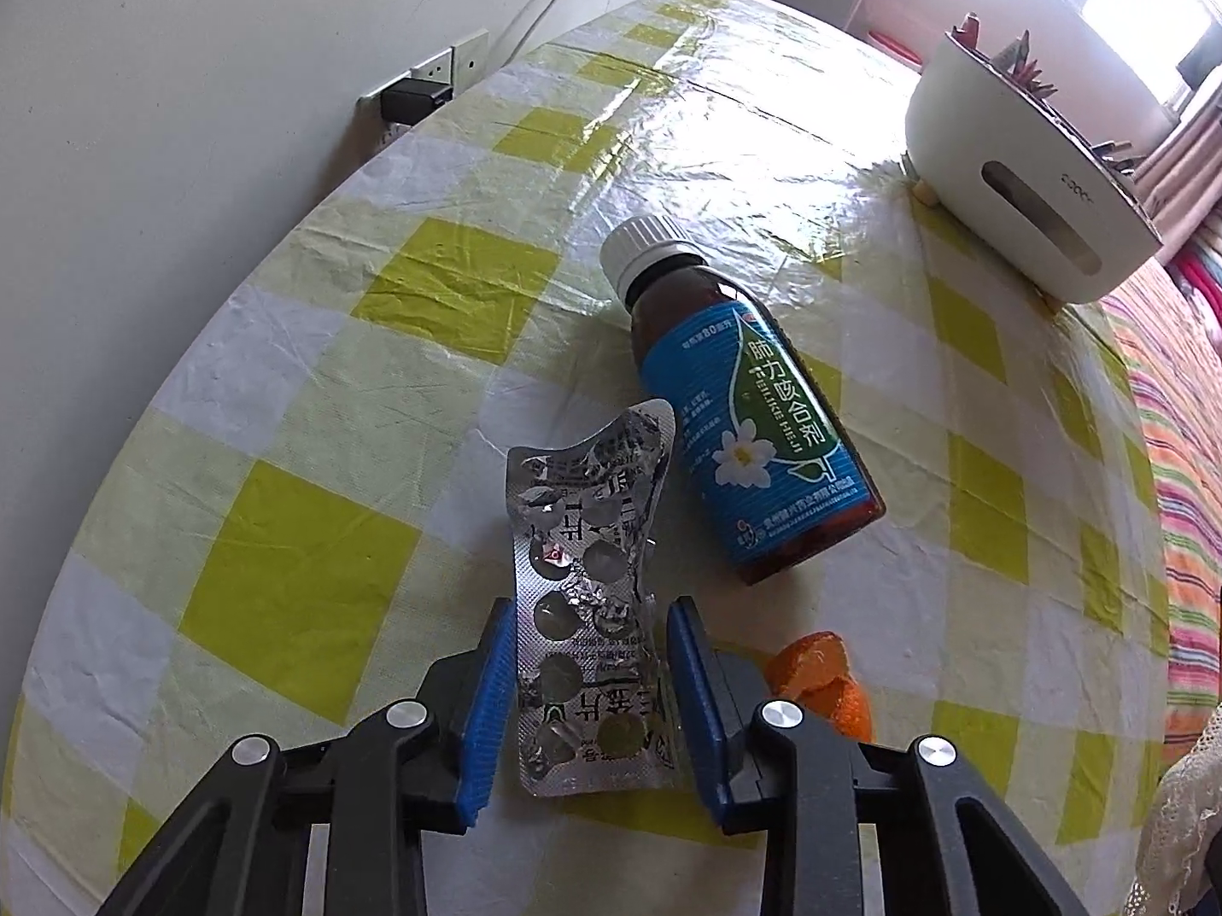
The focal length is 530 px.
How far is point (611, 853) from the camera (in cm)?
11.0
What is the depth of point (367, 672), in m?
0.117
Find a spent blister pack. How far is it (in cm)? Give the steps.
Location: (588, 579)
Edges: (514, 599), (653, 597)
Apparent span = √((653 − 514)² + (599 − 597)²) = 139 px
Real span ≈ 3.3 cm
Depth = focal length × real span / apparent span = 530 × 3.3 / 139 = 12.6 cm
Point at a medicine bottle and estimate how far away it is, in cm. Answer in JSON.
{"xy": [746, 408], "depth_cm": 12.0}
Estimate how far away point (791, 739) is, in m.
0.070
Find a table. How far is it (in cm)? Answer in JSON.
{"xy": [435, 288], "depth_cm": 16.3}
